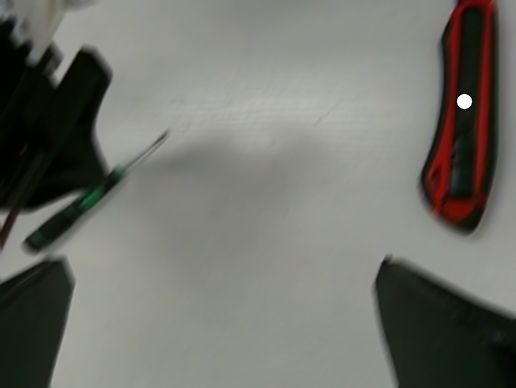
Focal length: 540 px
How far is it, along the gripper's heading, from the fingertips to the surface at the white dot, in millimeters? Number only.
171
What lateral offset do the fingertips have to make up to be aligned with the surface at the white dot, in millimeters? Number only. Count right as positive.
145
